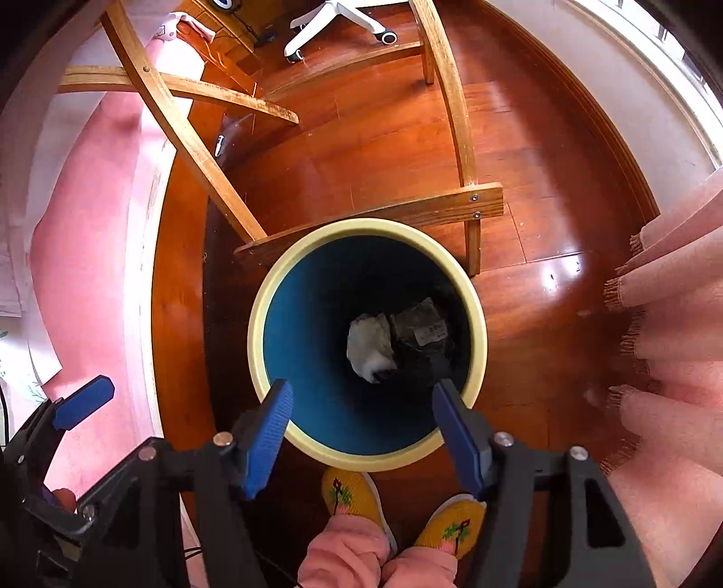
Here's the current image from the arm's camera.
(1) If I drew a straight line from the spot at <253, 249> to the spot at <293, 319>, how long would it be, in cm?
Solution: around 15.6 centimetres
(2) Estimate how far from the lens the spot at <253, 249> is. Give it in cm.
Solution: around 40.7 centimetres
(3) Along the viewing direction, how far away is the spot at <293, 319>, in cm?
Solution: around 33.4 centimetres
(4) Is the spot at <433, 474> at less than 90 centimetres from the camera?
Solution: yes
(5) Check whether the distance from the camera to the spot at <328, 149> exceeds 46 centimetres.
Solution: yes
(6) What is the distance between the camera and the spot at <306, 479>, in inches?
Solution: around 20.1 inches
